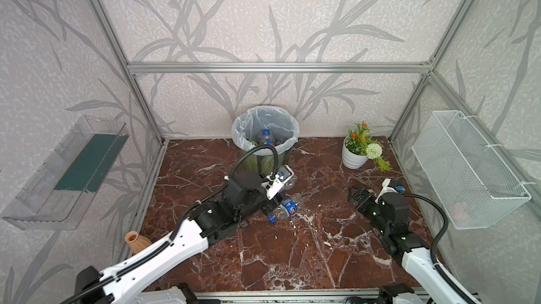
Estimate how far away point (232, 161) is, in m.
1.145
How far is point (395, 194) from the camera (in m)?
0.656
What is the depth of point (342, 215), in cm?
96.4
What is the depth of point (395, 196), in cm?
64.9
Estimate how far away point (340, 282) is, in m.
0.808
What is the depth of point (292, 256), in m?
0.864
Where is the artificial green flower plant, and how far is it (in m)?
(360, 140), 1.009 m
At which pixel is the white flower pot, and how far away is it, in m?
(352, 160), 1.053 m
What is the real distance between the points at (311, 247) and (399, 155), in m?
0.698
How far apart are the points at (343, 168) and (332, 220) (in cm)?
27.5
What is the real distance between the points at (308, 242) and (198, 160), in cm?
61.6
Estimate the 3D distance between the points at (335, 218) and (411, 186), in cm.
43.5
